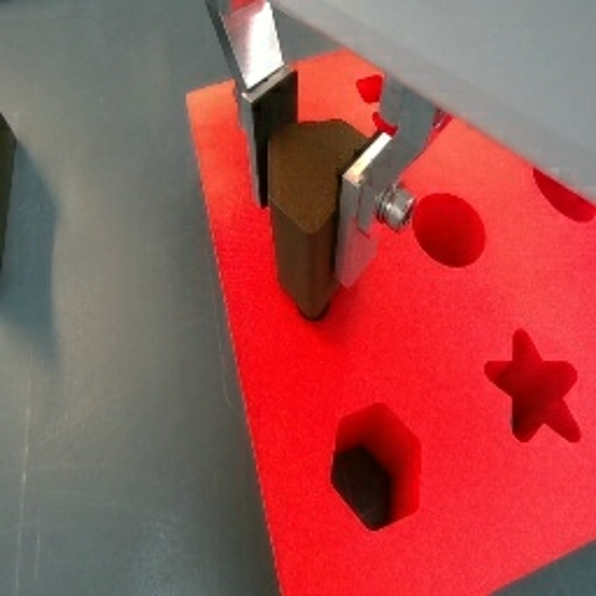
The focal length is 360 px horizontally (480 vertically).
Is the gap between the camera and pixel (x=364, y=140) smaller than 0.07 m?
Answer:
no
please estimate depth for pixel (x=189, y=550)
Answer in a sentence.
Answer:
From where the picture was taken, pixel (x=189, y=550) is about 0.166 m away.
Say the depth of pixel (x=362, y=206). Tell me briefly.
Answer:
The range from the camera to pixel (x=362, y=206) is 0.113 m.
i need the depth for pixel (x=175, y=213)
Tell me briefly.
Answer:
The image puts pixel (x=175, y=213) at a depth of 0.246 m.
Which sits in front relative to the camera, pixel (x=215, y=119) or pixel (x=350, y=408)? Answer in a sentence.
Answer:
When pixel (x=215, y=119) and pixel (x=350, y=408) are compared by distance to the camera, the closer is pixel (x=350, y=408).
0.1 m: is pixel (x=536, y=231) farther than that from the camera?
Answer:
yes
